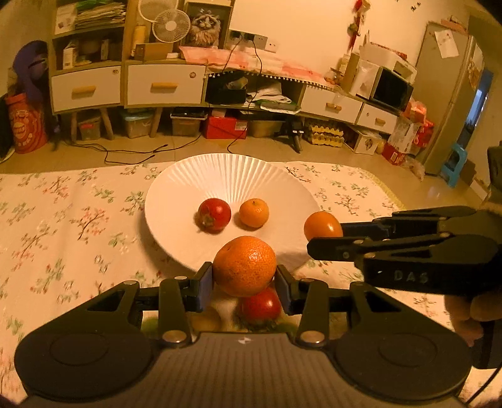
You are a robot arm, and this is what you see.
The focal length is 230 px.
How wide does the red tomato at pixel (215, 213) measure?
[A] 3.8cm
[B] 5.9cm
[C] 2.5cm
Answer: [A] 3.8cm
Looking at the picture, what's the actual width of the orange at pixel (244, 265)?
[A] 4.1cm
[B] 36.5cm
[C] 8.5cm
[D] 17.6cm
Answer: [A] 4.1cm
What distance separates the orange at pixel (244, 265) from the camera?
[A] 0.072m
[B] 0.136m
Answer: [B] 0.136m
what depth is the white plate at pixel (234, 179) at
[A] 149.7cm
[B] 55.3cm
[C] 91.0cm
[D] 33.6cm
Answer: [D] 33.6cm
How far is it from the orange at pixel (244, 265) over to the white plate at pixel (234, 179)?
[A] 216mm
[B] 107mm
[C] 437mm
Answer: [A] 216mm
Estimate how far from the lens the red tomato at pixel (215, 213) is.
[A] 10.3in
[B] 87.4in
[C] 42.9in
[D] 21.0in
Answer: [A] 10.3in
